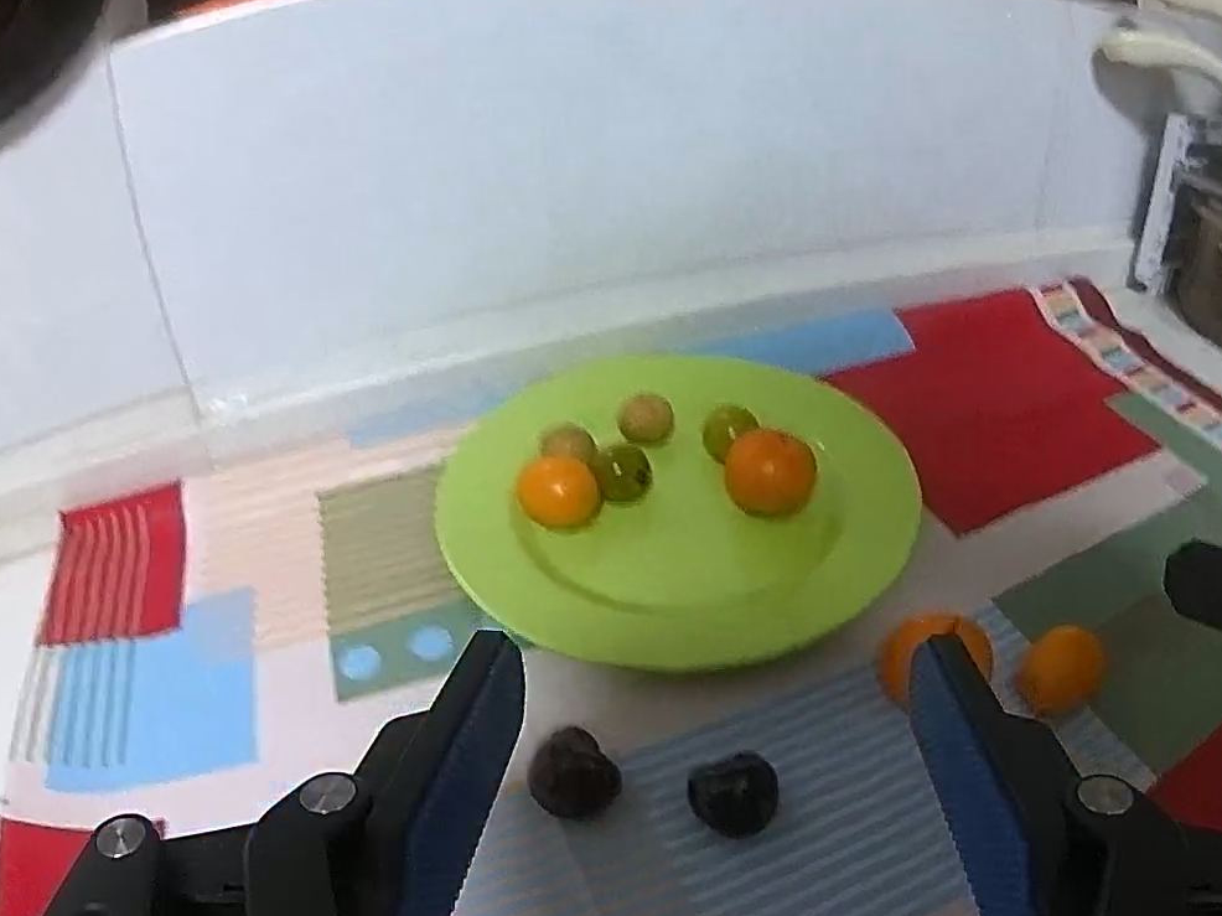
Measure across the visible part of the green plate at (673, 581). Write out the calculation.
True span ≈ 21.2 cm
Edge pixels: (436, 513), (920, 513)
Span in the image = 920 - 436 = 484 px
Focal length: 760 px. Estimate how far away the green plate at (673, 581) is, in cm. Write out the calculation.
Distance from the camera = focal length × true span / span in the image = 760 × 21.2 / 484 = 33.3 cm
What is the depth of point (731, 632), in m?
0.276
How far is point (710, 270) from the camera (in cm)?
44.2
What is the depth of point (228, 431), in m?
0.342
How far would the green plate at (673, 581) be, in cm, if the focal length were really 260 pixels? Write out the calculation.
Distance from the camera = focal length × true span / span in the image = 260 × 21.2 / 484 = 11.4 cm
